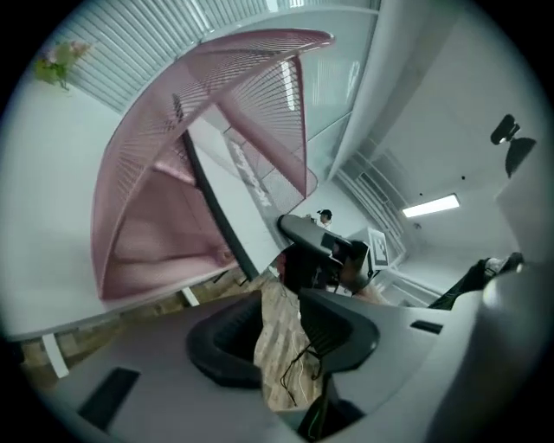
1. Estimate the distance between the camera and the point at (370,216).
2.92 m
2. Estimate the distance between the camera and the point at (376,250).
0.17 m
3. Estimate the distance between the camera and the point at (375,219).
2.86 m
